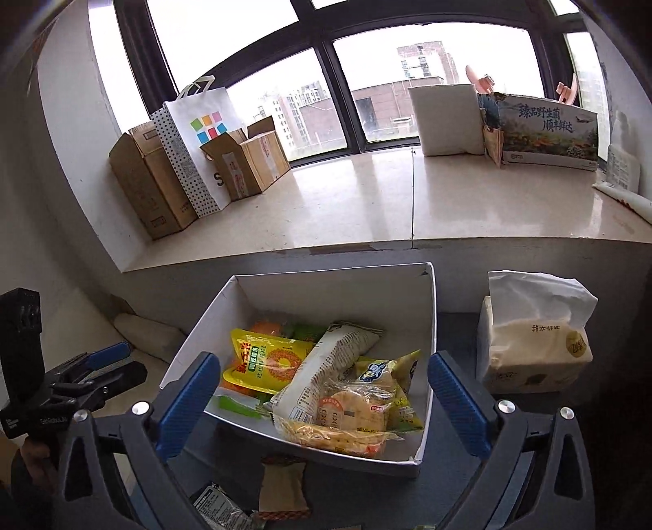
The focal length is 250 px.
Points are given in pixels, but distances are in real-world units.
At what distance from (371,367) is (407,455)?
0.111m

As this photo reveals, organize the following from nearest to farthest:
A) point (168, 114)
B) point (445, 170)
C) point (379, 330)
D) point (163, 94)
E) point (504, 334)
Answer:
point (504, 334)
point (379, 330)
point (445, 170)
point (168, 114)
point (163, 94)

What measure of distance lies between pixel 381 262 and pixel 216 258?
0.294m

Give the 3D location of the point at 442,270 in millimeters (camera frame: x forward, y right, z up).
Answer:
(295, 156, 15)

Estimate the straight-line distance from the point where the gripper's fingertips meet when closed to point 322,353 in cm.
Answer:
16.1

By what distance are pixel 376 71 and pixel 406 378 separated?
31.72 inches

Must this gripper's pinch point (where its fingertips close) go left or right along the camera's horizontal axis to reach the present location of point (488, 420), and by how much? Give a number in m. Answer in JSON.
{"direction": "right", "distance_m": 0.052}

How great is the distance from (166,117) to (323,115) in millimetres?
505

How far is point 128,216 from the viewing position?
0.695 meters

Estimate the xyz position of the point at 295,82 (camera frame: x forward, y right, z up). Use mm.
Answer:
(636, -85, 668)

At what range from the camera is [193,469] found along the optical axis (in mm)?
253

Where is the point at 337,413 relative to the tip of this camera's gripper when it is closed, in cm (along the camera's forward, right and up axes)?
(9.9, 1.6, -9.5)

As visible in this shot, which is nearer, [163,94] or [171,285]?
[171,285]

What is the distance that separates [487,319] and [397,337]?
0.133 meters

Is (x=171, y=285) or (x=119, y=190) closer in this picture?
(x=171, y=285)

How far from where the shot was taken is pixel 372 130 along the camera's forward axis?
0.694 m

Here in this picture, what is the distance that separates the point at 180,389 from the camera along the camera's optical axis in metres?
0.076

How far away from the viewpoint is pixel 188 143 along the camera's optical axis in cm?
56.9

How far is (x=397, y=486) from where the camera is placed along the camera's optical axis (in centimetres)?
18.8

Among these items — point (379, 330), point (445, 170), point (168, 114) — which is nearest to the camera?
point (379, 330)

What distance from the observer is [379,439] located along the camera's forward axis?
0.172 metres

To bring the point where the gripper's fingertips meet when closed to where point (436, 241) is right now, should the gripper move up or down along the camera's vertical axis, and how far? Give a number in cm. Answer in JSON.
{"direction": "up", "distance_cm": 8.6}

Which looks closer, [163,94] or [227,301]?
[227,301]

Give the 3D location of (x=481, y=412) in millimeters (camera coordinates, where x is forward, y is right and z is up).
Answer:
(61, 52, -42)

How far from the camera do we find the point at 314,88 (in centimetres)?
63.9

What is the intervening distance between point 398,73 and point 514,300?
0.730m

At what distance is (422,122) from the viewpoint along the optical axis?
0.463m
